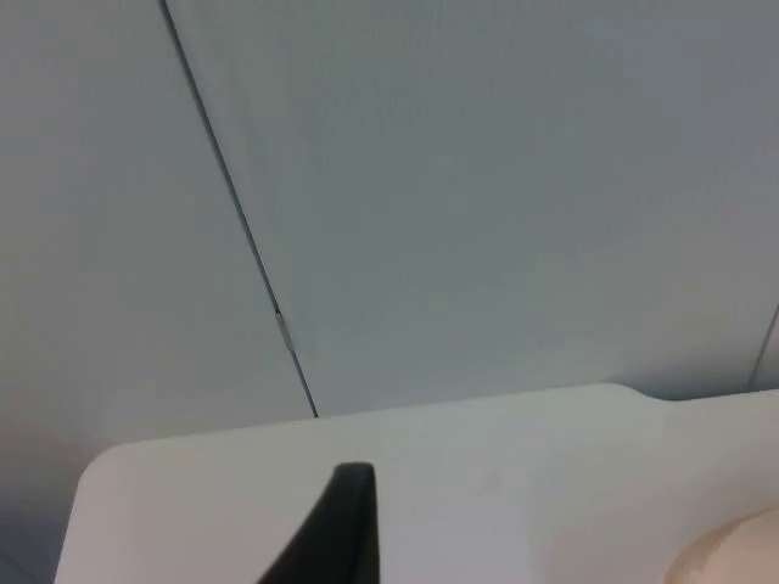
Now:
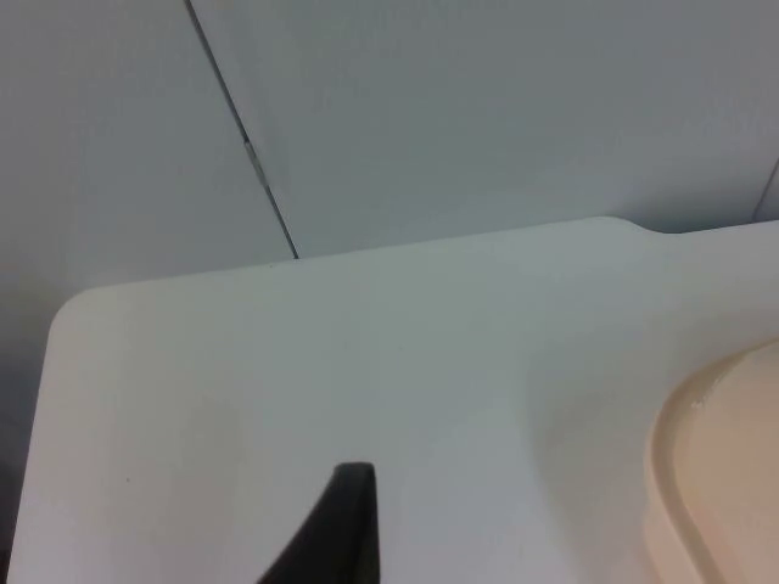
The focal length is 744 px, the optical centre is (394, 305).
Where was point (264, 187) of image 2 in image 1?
[290, 353]
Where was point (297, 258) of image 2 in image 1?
[317, 416]
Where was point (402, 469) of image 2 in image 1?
out of view
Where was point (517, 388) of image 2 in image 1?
[529, 551]
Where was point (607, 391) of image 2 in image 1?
[618, 555]
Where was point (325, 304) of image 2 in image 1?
[343, 463]
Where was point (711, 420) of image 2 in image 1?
out of view
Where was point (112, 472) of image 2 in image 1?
out of view
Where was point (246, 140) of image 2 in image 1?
[277, 312]
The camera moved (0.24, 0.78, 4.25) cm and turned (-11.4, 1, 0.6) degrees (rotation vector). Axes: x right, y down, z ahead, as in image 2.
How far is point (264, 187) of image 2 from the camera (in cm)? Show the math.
Same point in image 1: (290, 353)
Lens distortion: small
With the camera's turn undone = (290, 353) rotated by (11.4, -1, -0.6) degrees = (276, 205)
Shift in y = 205 - 187 = 18 px
Pixels from centre = 205 - 305 = -100 px
Depth = (focal length * move down - pixels from centre * move ahead) / shift = (744 * 0.78 - (-100) * 4.25) / 18 = (580.32 - (-425)) / 18 = 1005.32 / 18 = 55.9 cm
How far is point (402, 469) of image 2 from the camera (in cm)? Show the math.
Same point in image 1: out of view, so can't triangulate
Estimated depth: about 53.8 cm
